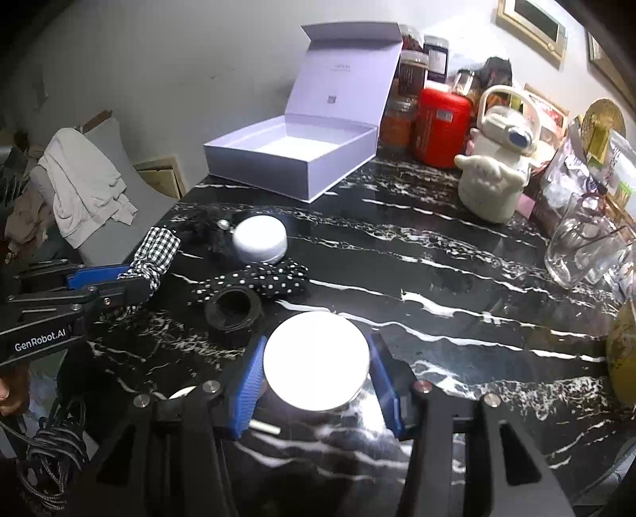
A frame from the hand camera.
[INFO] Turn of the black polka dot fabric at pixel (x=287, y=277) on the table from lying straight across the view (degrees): 12
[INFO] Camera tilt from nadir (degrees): 45
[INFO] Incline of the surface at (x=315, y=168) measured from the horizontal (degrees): 89
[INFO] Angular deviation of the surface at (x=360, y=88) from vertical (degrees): 30
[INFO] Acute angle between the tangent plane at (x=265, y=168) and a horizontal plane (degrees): 89
